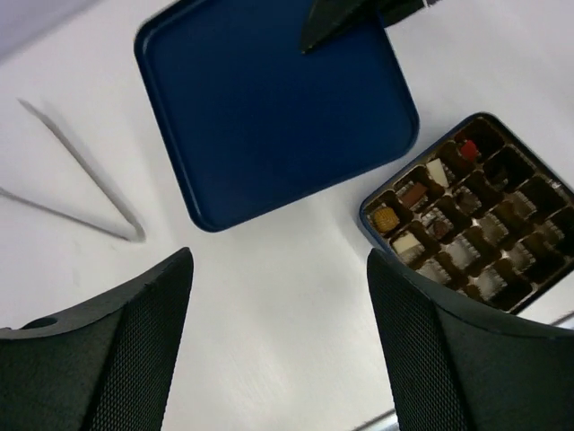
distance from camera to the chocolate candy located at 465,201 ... 0.399 m
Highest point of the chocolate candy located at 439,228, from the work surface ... 0.021 m
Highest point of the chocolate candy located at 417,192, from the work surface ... 0.027 m
